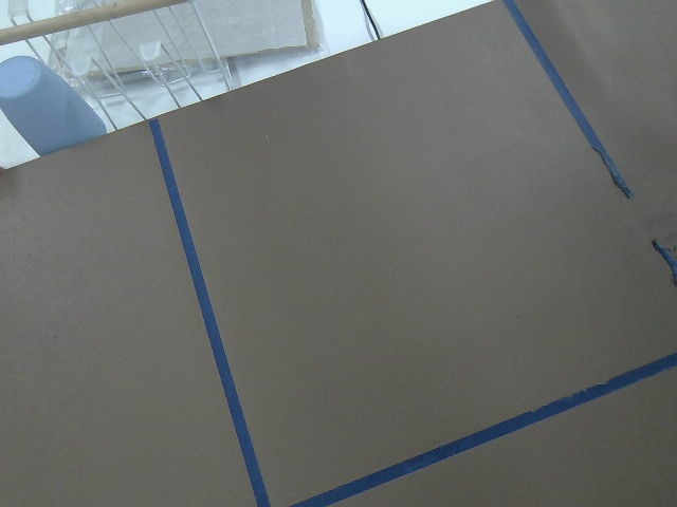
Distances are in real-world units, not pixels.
measured distance the point at (373, 452) to the point at (368, 160): 0.27 metres.
camera depth of the point at (246, 405): 0.43 metres.
front-most of the point at (515, 469), the point at (368, 160): The point at (515, 469).
camera range to the point at (373, 452): 0.41 metres.
the point at (370, 280) camera distance: 0.45 metres.
depth at the point at (406, 396): 0.42 metres.
